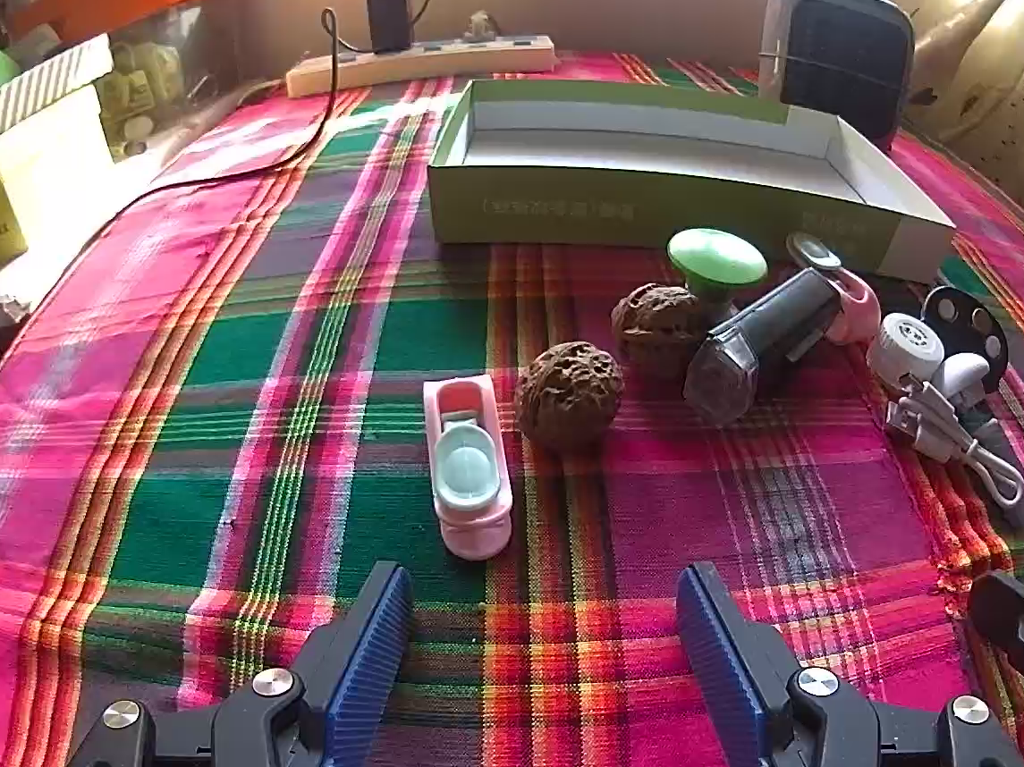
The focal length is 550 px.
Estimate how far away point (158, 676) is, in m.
0.104
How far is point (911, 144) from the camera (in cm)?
40.3
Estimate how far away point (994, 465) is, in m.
0.139
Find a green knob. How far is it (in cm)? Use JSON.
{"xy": [720, 263], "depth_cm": 16.2}
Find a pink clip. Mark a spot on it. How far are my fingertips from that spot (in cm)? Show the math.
Where the fingertips would meet: pixel (543, 577), depth: about 13.1 cm
Pink clip: pixel (471, 489), depth: about 11.8 cm
Forward = object depth - fingertip depth = 11.8 - 13.1 = -1.3 cm
Right of the fingertips: about -1.5 cm
Down from the fingertips: about -2.3 cm
Total distance = sqrt(forward^2 + right^2 + down^2) = sqrt((-1.3)^2 + (-1.5)^2 + (-2.3)^2) = 3.0 cm
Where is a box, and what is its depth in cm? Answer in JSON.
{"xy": [590, 182], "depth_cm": 19.4}
